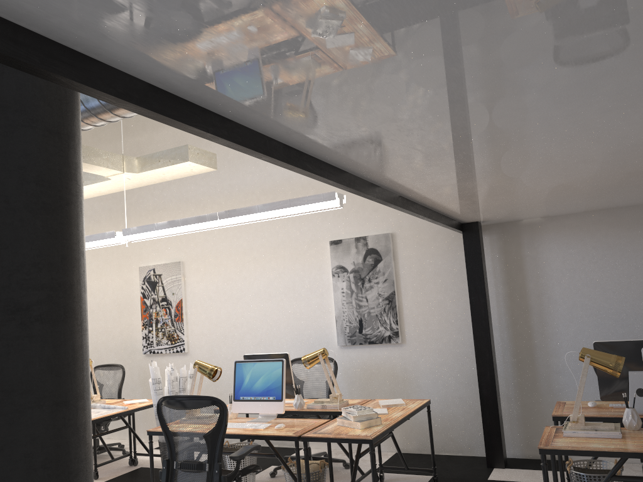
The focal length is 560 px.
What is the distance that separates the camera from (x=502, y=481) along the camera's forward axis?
15.5 feet

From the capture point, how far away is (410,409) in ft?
14.5

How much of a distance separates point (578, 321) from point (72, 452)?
4.54 meters

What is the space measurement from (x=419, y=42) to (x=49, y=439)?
6.08 feet

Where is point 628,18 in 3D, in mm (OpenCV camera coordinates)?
(810, -609, 1467)

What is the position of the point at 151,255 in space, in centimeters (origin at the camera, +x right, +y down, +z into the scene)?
(-231, 8, 758)

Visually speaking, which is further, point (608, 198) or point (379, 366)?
point (379, 366)

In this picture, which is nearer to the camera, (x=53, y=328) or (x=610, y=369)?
(x=53, y=328)

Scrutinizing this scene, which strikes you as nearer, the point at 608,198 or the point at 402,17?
the point at 402,17

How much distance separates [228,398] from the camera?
22.6 feet

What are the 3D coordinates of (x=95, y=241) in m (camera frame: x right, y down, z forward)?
(-2.36, -0.09, 5.82)

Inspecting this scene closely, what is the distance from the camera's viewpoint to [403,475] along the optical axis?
5.10 m

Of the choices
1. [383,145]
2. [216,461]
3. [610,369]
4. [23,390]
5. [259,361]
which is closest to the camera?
[23,390]

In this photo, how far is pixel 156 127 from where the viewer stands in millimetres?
7674

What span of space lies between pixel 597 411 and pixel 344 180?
8.27 feet

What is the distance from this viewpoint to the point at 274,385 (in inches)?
172

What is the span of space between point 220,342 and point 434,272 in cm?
287

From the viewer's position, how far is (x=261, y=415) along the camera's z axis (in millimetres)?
4549

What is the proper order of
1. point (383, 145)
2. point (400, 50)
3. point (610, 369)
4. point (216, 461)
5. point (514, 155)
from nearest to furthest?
1. point (400, 50)
2. point (383, 145)
3. point (514, 155)
4. point (610, 369)
5. point (216, 461)

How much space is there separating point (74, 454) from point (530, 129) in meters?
2.27

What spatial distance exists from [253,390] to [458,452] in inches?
95.5

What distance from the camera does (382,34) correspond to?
145cm

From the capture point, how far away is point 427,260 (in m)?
5.86
